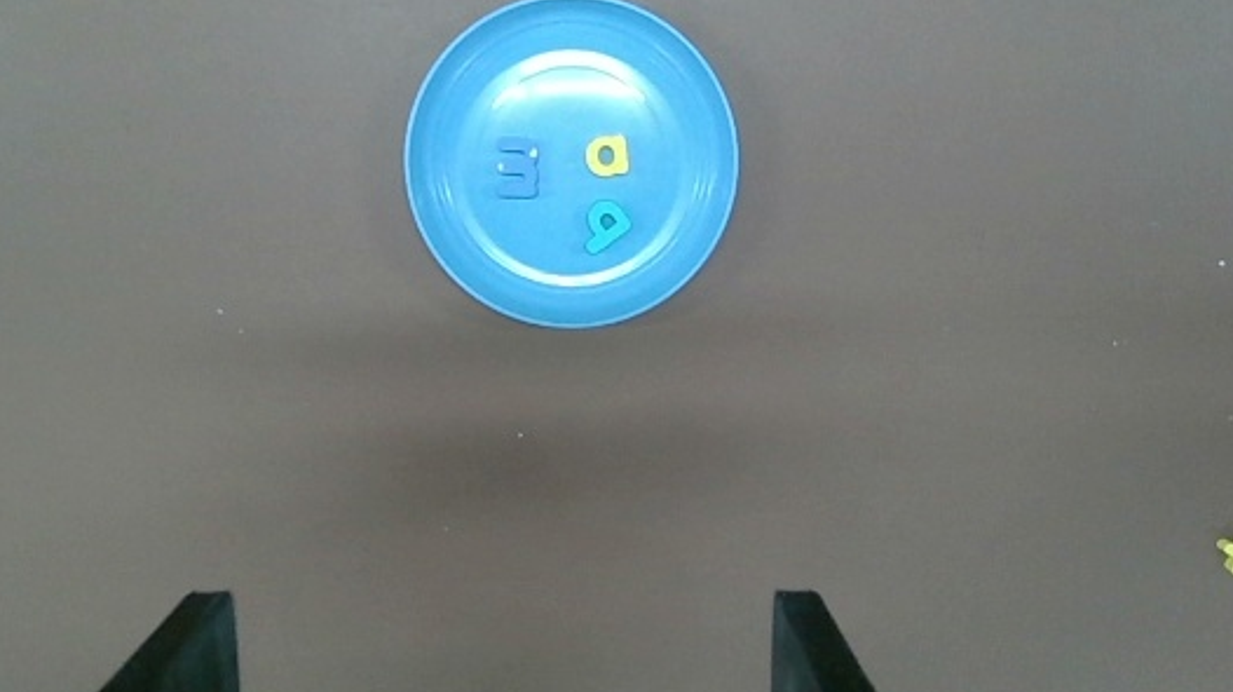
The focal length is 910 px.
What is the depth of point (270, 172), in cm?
56.2
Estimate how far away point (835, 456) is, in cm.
59.6
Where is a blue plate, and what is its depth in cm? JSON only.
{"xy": [467, 224], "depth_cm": 55.9}
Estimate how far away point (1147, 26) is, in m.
0.558
